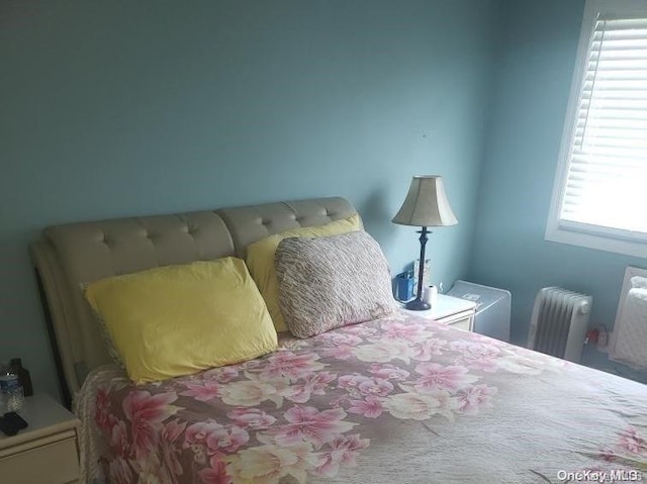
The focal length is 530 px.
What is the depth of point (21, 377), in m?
1.833
